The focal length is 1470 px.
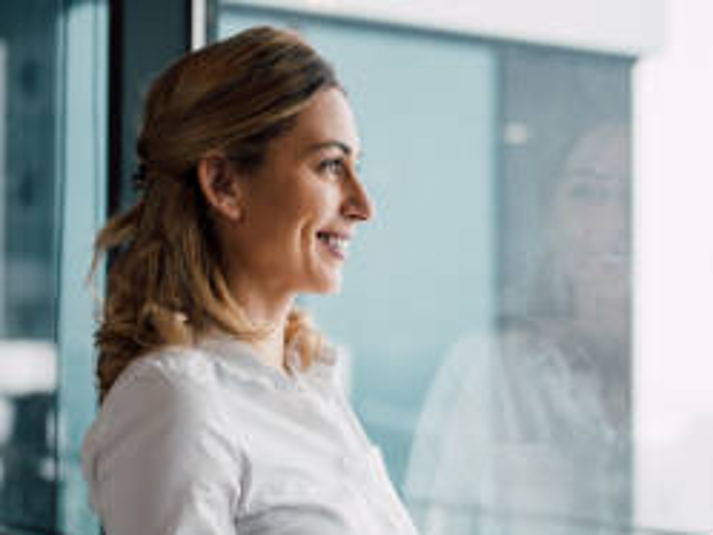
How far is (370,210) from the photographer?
4.43 feet

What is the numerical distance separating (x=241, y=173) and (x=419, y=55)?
108cm

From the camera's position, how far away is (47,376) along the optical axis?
2.50 meters

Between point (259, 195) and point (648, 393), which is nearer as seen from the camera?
point (259, 195)

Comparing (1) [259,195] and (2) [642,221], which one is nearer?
(1) [259,195]

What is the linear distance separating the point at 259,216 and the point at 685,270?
0.86 metres

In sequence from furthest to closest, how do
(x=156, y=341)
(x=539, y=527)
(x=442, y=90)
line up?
1. (x=442, y=90)
2. (x=539, y=527)
3. (x=156, y=341)

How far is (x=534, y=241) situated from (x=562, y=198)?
0.08 meters

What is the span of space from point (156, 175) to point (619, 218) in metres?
0.70

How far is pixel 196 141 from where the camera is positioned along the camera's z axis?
4.20ft

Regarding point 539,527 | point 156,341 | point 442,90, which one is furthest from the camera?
point 442,90

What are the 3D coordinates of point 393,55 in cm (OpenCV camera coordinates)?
(6, -34, 239)

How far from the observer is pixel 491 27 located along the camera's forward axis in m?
2.19

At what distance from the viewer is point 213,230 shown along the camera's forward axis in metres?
1.32

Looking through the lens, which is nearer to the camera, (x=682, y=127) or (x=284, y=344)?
(x=284, y=344)

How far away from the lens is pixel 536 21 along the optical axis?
2042mm

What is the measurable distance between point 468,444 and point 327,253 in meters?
0.73

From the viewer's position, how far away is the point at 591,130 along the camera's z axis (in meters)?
1.79

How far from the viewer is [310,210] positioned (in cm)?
129

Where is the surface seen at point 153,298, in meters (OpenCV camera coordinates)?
(-0.18, 0.03, 1.29)

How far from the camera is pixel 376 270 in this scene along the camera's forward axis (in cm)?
235

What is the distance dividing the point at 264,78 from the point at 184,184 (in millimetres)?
122

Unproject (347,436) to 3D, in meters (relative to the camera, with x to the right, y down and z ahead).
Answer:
(-0.01, 0.15, 1.30)
